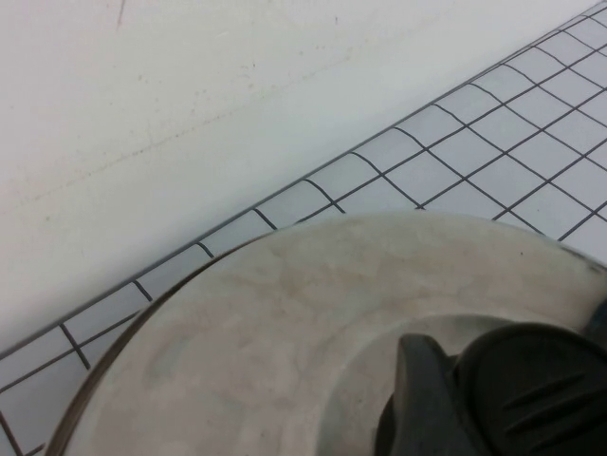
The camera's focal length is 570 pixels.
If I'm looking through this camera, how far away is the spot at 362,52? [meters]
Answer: about 0.46 metres
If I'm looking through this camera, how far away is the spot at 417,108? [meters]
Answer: about 0.58 metres
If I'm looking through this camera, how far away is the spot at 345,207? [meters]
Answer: about 0.50 metres
